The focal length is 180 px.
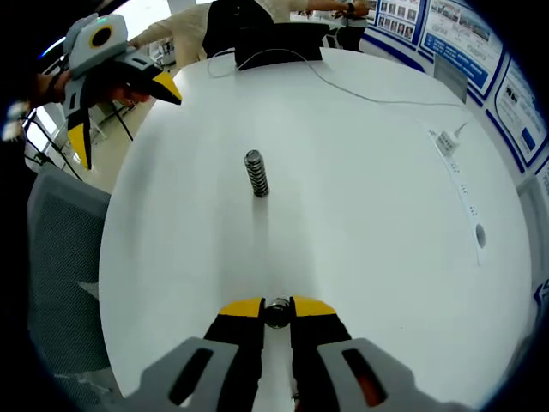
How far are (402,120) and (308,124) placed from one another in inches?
7.46

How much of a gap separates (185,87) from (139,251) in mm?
391

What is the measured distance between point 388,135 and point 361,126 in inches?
1.79

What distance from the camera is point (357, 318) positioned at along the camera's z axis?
13.3 centimetres

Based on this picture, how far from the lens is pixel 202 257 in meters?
0.16

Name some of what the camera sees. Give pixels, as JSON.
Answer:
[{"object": "metal pin", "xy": [276, 315]}]

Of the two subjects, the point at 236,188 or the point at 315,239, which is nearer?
the point at 315,239

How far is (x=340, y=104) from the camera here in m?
0.25

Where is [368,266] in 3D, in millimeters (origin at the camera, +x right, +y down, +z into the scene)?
(86, 51, 152)

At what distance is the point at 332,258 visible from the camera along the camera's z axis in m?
0.16

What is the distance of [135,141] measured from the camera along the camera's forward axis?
24.9cm

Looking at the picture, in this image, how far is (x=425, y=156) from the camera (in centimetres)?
20.5

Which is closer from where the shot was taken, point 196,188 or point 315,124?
point 196,188

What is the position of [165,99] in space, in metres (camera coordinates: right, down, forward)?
(-0.118, -0.119, 0.135)

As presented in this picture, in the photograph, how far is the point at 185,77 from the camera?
0.35m

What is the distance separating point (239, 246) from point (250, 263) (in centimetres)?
1.9

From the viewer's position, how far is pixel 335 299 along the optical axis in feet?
0.47

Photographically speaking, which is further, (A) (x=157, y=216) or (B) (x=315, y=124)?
(B) (x=315, y=124)
